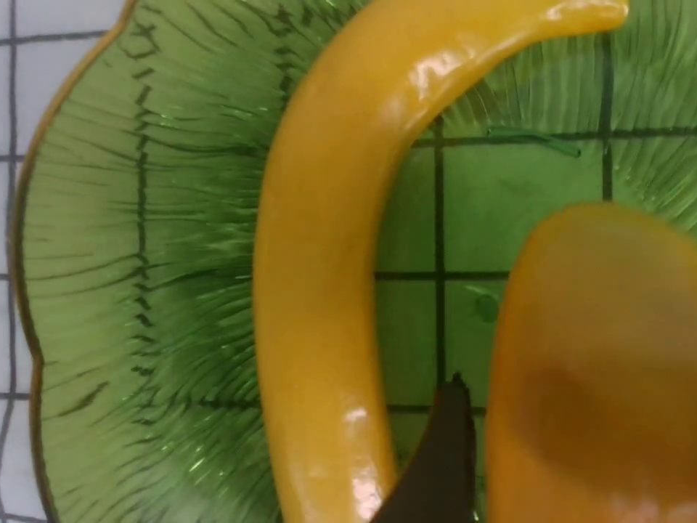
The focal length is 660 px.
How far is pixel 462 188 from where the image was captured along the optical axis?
20.5 cm

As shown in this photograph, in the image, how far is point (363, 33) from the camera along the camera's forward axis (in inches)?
6.64

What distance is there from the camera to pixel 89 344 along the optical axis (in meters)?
0.204

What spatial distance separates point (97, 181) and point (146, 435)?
79mm

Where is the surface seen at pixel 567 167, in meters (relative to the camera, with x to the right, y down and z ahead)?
(0.067, -0.029, 0.197)

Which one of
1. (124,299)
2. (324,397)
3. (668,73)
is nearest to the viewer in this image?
(324,397)

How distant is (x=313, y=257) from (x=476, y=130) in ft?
0.244

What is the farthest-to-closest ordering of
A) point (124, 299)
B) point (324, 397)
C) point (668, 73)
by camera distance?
point (124, 299) → point (668, 73) → point (324, 397)

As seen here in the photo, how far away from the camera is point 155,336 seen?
0.712 feet

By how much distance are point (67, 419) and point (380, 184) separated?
0.371 ft

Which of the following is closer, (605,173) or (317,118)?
(317,118)

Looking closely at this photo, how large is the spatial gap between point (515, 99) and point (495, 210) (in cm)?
3.5

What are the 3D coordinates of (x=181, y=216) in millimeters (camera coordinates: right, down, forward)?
(-54, -14, 219)

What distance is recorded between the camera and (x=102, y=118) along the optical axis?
0.198 m

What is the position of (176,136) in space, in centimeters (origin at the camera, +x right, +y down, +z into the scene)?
(-5.3, -3.8, 20.8)

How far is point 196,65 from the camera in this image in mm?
199

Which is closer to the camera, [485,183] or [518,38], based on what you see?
[518,38]

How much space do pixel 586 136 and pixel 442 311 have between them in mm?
69

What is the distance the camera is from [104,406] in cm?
20.4

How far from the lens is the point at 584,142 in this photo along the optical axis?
0.195 meters

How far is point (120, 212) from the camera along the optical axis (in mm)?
208

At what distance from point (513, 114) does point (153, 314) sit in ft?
0.428

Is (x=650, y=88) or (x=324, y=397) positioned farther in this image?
(x=650, y=88)
